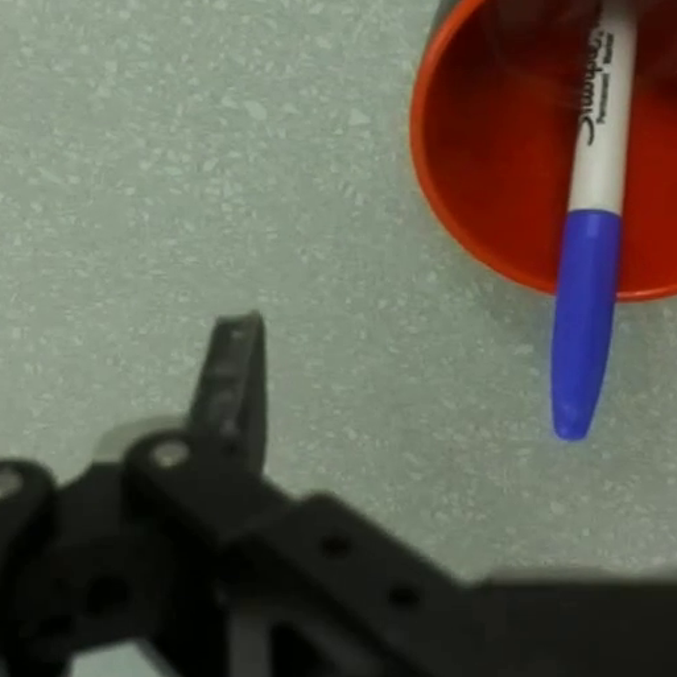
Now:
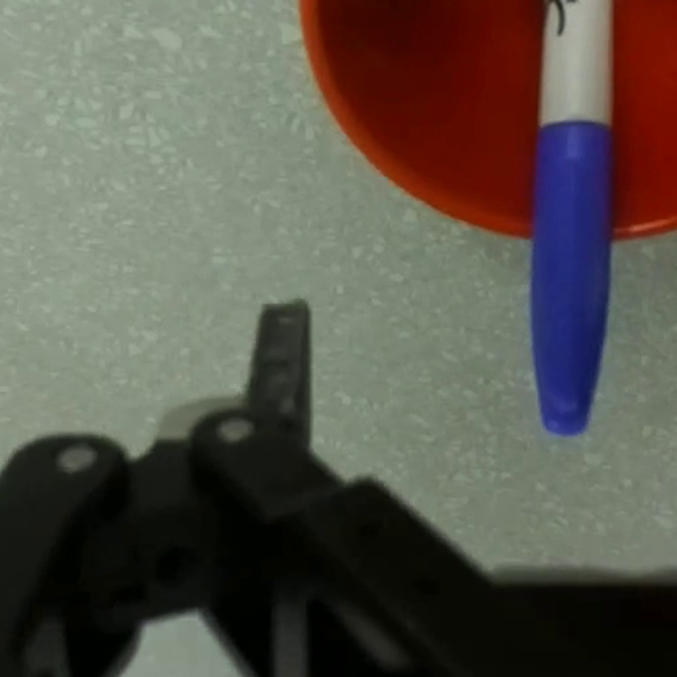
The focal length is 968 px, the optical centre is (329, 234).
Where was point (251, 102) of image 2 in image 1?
[315, 169]
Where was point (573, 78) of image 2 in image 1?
[597, 178]
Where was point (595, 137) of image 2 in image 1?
[610, 223]
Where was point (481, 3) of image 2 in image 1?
[521, 112]
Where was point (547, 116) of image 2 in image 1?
[574, 204]
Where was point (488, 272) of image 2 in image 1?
[491, 332]
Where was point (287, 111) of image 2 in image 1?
[343, 179]
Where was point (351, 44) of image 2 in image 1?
[438, 134]
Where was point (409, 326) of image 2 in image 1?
[417, 373]
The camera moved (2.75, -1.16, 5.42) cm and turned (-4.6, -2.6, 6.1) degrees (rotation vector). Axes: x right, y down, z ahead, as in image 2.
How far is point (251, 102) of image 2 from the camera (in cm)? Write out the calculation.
In image 1: (315, 169)
Lens distortion: small
Corrected for the turn = (315, 169) rotated by (4.6, 2.6, -6.1) degrees = (348, 90)
Parallax in x = 348 - 251 = 97 px
Pixels from centre = 348 - 329 = 19 px
Depth = (focal length * move right - pixels from centre * move ahead) / parallax = (968 * 2.75 - 19 * 5.42) / 97 = (2662 - 102.98) / 97 = 2559.02 / 97 = 26.4 cm
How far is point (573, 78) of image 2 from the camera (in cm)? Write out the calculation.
In image 1: (597, 178)
Lens distortion: small
Corrected for the turn = (597, 178) rotated by (4.6, 2.6, -6.1) degrees = (636, 67)
Parallax in x = 636 - 573 = 63 px
Pixels from centre = 636 - 329 = 307 px
Depth = (focal length * move right - pixels from centre * move ahead) / parallax = (968 * 2.75 - 307 * 5.42) / 63 = (2662 - 1663.94) / 63 = 998.06 / 63 = 15.8 cm
